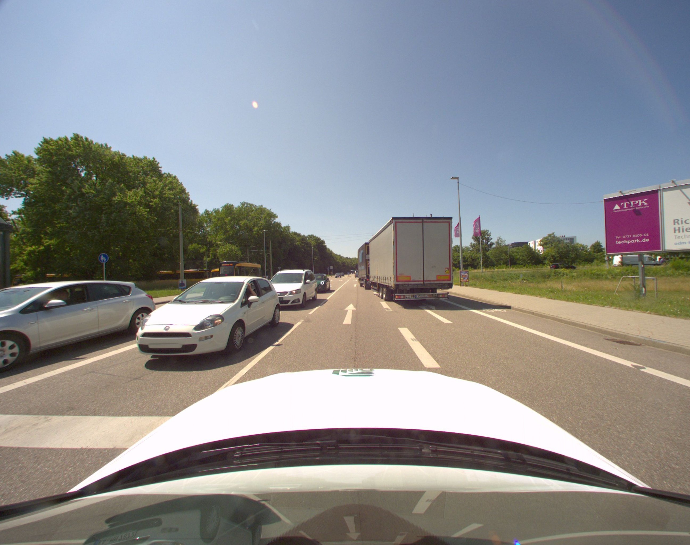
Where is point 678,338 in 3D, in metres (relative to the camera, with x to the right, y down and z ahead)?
(6.60, 1.34, 5.18)

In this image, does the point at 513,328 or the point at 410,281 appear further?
the point at 410,281

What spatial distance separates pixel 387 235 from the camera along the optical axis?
38.6 ft

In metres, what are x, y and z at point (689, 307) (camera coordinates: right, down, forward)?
(9.62, 1.02, 7.31)

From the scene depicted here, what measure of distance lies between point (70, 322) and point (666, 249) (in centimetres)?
2677

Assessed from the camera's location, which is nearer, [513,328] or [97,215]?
[513,328]

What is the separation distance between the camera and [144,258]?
33.9m

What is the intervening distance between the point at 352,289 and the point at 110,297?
1747 centimetres

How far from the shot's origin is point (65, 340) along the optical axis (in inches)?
202

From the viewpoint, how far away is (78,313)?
212 inches

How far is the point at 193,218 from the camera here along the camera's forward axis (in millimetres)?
41605

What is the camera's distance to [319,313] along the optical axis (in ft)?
31.6

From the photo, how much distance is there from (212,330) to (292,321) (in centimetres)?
374

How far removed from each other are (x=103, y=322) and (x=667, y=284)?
52.4m

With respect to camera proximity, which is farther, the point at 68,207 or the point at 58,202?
the point at 58,202

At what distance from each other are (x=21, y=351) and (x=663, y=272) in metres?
71.6

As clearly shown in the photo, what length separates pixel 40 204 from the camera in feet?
94.0

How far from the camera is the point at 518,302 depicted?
35.4 ft

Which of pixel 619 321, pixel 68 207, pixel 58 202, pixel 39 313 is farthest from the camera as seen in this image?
pixel 58 202

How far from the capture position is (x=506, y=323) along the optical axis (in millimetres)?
7577

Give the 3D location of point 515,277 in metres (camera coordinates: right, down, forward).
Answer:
(27.77, 1.05, 43.19)

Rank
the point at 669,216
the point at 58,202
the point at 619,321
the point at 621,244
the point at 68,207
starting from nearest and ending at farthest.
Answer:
the point at 619,321
the point at 669,216
the point at 621,244
the point at 68,207
the point at 58,202

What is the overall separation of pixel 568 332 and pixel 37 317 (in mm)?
11247
